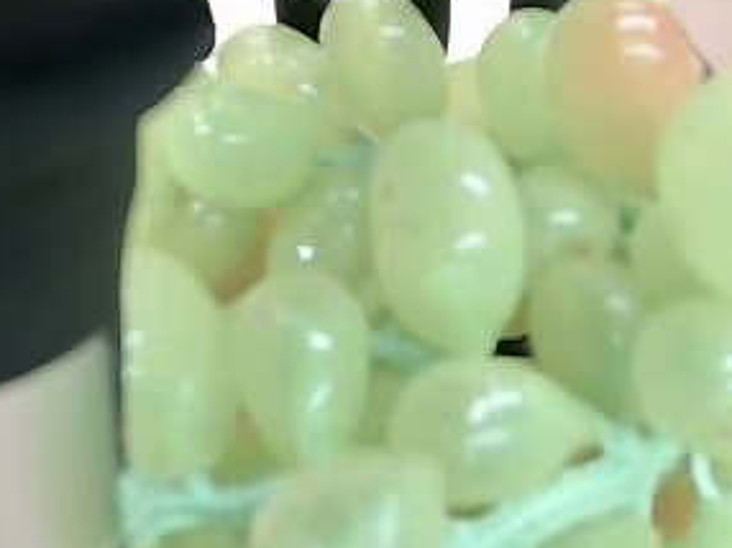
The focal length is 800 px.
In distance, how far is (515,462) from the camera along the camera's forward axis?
108 mm

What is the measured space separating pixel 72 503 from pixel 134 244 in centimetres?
6.2

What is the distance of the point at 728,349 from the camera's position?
108 millimetres

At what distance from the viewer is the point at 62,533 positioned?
71mm

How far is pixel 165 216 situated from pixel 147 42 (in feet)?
0.25

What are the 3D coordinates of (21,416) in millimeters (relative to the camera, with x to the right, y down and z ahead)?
(-27, 11, 62)

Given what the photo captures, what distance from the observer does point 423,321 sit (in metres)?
0.12

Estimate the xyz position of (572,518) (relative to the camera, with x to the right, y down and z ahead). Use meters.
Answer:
(0.027, 0.032, 0.108)

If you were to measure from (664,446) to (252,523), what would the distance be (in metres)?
0.06

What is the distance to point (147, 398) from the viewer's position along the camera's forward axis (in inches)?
4.49

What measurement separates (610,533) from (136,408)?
6.5 cm

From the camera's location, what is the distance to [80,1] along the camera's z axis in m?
0.05

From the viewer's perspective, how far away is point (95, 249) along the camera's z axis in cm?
6.0

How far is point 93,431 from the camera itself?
69 mm

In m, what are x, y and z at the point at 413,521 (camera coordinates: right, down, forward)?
(0.006, 0.031, 0.102)

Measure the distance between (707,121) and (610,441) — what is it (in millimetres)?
45

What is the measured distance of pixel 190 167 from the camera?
122 millimetres
